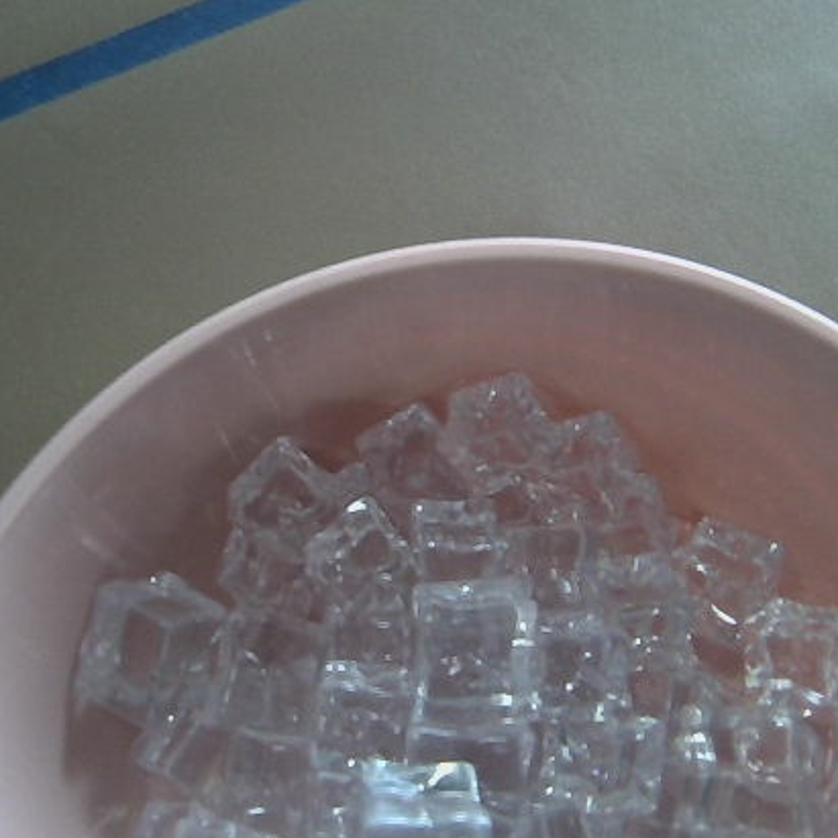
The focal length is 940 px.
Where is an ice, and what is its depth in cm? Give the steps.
Location: (145, 651)
Endpoints: (129, 718), (169, 574)
Span in pixels = √((169 − 129)² + (718 − 574)²) = 149 px
Actual span ≈ 3.1 cm
Depth = focal length × actual span / span in pixels = 940 × 3.1 / 149 = 19.6 cm
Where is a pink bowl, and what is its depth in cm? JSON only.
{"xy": [775, 427], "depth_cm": 17.9}
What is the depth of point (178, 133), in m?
0.253
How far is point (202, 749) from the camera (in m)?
0.200
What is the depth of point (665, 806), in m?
0.196
